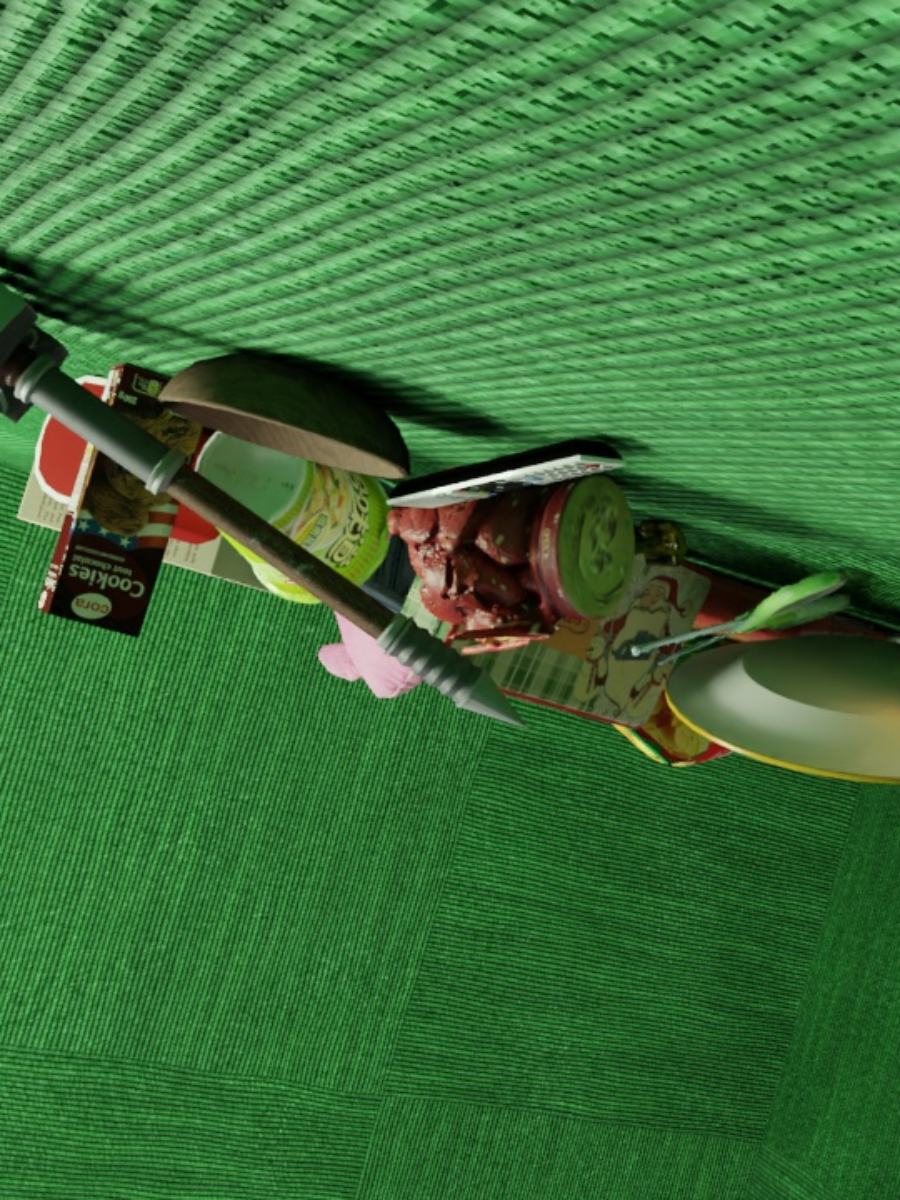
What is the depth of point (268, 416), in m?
0.676
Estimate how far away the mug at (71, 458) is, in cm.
96.0
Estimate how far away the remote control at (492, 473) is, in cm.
66.4
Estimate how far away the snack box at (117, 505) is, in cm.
84.6
